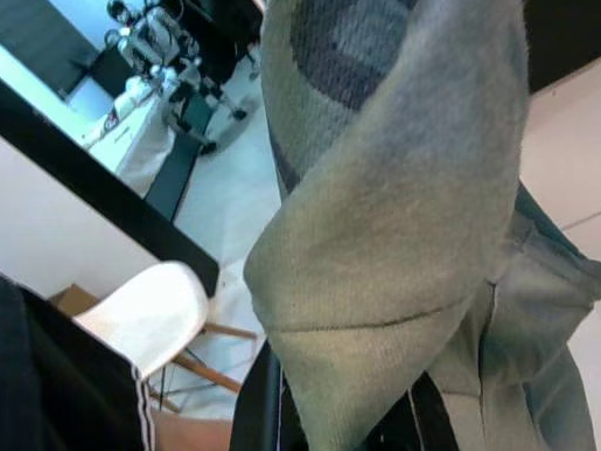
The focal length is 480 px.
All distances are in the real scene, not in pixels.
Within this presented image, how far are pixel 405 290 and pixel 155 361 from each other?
923 mm

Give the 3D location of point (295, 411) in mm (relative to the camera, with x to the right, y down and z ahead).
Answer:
(-1, 25, 64)

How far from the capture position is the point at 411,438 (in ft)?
0.203

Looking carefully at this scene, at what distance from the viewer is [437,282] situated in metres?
0.062

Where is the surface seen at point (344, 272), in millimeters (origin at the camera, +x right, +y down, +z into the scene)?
(6, 6, 61)

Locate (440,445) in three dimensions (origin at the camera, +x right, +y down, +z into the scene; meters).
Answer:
(0.018, 0.028, 0.061)

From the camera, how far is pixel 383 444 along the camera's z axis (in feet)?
0.208

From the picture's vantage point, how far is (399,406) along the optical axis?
0.064 m

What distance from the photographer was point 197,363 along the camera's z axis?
0.960 meters

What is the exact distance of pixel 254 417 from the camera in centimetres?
6.4

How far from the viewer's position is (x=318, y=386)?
0.065 meters

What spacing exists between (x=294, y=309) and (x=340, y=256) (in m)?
0.010

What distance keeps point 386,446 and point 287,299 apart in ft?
0.076

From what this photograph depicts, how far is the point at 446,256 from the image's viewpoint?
2.41 inches

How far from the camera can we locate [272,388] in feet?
0.217
